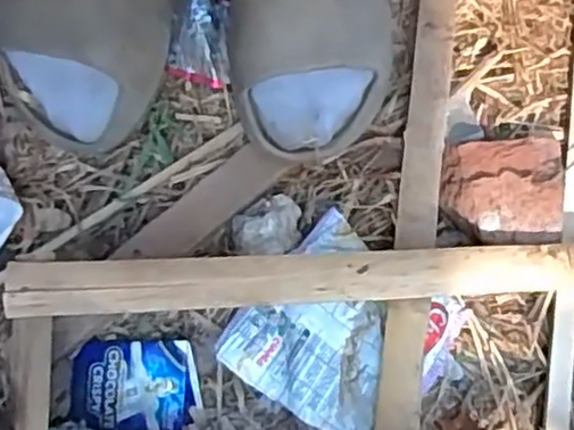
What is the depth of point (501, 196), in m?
0.47
